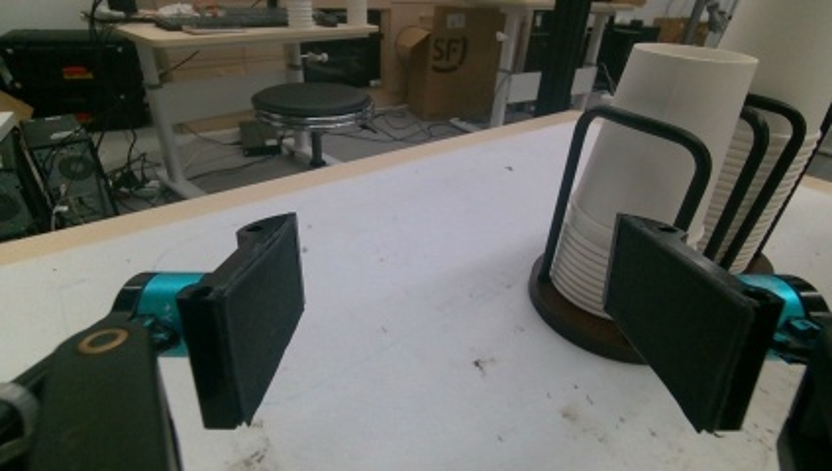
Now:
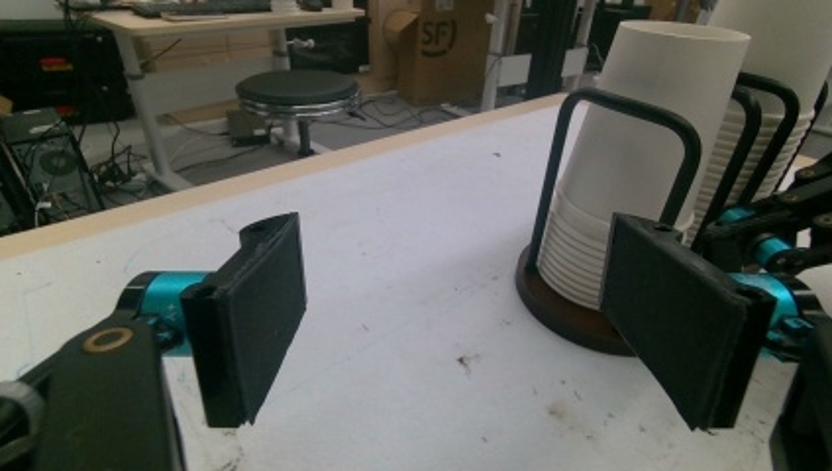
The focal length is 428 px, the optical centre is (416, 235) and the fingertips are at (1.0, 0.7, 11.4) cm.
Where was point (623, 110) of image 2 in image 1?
[635, 126]
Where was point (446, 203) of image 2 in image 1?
[460, 214]
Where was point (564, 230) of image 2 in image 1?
[577, 241]
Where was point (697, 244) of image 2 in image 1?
[707, 257]
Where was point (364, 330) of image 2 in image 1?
[382, 332]
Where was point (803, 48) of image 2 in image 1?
[809, 72]
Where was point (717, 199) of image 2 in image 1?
[726, 214]
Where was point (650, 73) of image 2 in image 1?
[662, 93]
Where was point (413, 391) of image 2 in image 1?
[431, 391]
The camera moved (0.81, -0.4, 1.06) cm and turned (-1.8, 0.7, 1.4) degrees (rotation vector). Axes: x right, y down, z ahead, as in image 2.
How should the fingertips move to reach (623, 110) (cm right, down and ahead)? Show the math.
Same point in image 1: (635, 126)
Lens distortion: small
Corrected for the turn = (635, 126) rotated by (1.8, -0.7, -1.4) degrees = (627, 107)
Disparity in x = 627 - 623 = 4 px, too small to triangulate
Depth by eye ~ 18.1 cm
Right of the camera = (x - centre x) * depth / focal length = (623 - 416) * 18.1 / 428 = 8.8 cm
Down from the camera = (y - centre y) * depth / focal length = (110 - 235) * 18.1 / 428 = -5.3 cm
Offset = (right, down, depth) - fingertips = (8.8, -5.3, 18.1) - (1.0, 0.7, 11.4) = (7.8, -6.0, 6.7) cm
If I closed now, would that point be between the fingertips? no
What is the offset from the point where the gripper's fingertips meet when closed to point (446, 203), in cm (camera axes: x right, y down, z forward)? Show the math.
Same point in image 1: (460, 214)
Lens distortion: small
Corrected for the turn = (460, 214) rotated by (1.8, -0.7, -1.4) degrees = (454, 200)
Disparity in x = 454 - 446 = 8 px, too small to triangulate
Depth by eye ~ 36.6 cm
Right of the camera = (x - centre x) * depth / focal length = (446 - 416) * 36.6 / 428 = 2.6 cm
Down from the camera = (y - centre y) * depth / focal length = (203 - 235) * 36.6 / 428 = -2.7 cm
Offset = (right, down, depth) - fingertips = (2.6, -2.7, 36.6) - (1.0, 0.7, 11.4) = (1.6, -3.4, 25.2) cm
If I closed now, would that point be between the fingertips? no
